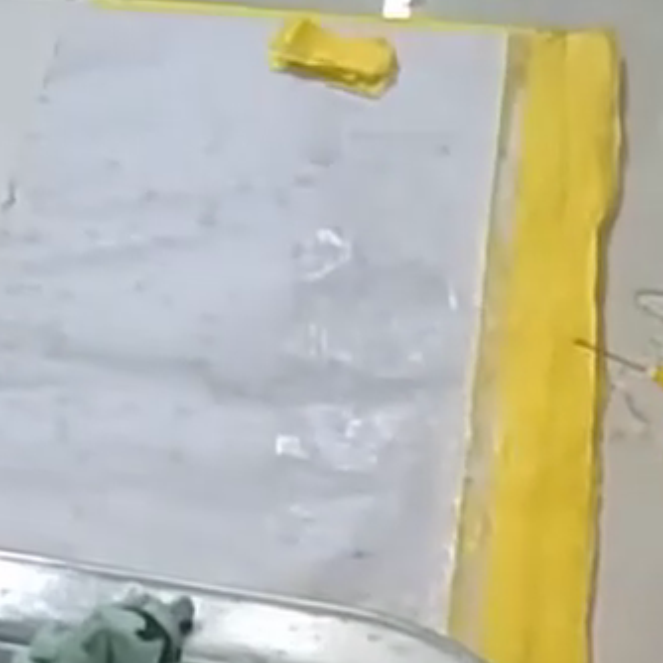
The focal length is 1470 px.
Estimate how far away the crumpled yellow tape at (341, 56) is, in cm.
28.8
